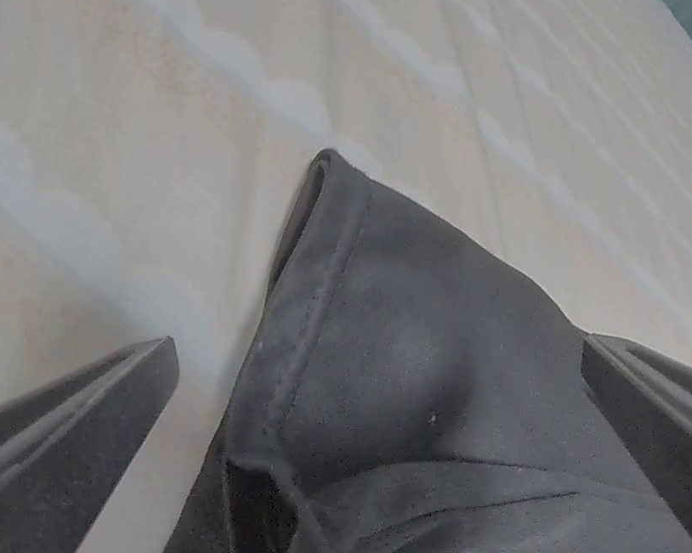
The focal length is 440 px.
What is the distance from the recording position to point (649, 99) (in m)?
0.379

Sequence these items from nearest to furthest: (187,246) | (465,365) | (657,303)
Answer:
(187,246) < (465,365) < (657,303)

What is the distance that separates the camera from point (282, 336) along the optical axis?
0.370 feet

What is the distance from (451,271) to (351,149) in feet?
0.178

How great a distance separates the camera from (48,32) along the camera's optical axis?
101mm

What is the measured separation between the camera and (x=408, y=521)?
114mm

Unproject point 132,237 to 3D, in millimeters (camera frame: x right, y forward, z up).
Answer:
(-53, 106, 7)

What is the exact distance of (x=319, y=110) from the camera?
14.8 cm

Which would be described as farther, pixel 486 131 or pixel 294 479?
pixel 486 131

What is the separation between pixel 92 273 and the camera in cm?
10.0

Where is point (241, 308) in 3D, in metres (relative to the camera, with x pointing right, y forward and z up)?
(-0.027, 0.118, -0.009)

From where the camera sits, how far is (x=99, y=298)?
100 millimetres

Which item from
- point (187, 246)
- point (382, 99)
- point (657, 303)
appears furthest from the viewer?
point (657, 303)

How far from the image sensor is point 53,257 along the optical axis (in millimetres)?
95

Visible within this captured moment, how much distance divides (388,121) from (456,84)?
0.058 meters

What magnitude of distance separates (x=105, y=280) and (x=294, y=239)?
0.167ft

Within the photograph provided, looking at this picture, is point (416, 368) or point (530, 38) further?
point (530, 38)

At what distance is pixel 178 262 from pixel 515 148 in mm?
172

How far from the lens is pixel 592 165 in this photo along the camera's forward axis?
252mm

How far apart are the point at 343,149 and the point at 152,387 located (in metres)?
0.097

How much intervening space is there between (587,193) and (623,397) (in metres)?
0.192

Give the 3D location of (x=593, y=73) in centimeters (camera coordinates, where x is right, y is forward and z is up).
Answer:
(21.1, 30.9, 15.9)
